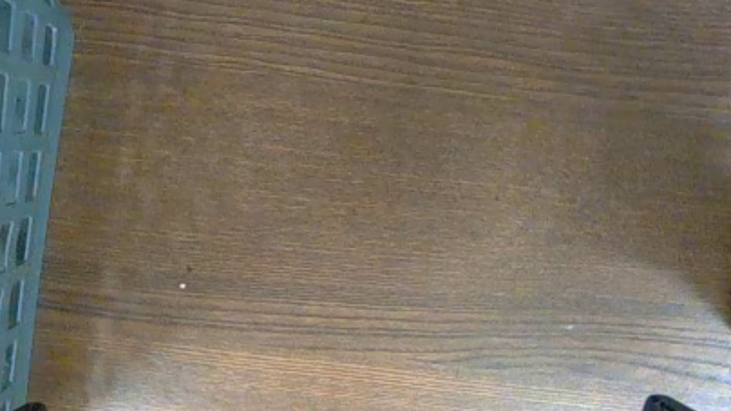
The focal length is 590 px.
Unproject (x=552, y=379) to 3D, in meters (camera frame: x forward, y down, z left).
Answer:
(0.373, 0.111, -0.119)

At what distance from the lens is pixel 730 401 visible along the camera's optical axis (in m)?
0.374

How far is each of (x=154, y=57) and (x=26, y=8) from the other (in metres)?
0.082

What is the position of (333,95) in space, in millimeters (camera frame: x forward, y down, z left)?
(362, -67, 20)

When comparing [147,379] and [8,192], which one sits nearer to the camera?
[8,192]

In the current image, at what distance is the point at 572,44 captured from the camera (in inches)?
14.17

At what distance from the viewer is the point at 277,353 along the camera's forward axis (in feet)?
1.221

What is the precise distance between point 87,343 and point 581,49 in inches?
14.18

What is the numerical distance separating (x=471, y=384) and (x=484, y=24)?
0.735 feet

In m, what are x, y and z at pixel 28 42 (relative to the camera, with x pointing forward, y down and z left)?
(0.298, -0.084, 0.173)

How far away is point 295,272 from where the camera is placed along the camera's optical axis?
0.369 meters

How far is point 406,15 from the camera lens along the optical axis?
0.359 meters

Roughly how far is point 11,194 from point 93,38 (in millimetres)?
110

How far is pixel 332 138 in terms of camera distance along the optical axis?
14.31 inches

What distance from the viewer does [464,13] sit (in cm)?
35.9

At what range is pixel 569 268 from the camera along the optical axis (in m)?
0.369

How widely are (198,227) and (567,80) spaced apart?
24.4 cm

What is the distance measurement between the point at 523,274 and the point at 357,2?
0.195m

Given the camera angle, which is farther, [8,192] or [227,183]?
[227,183]

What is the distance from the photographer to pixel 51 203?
14.40 inches
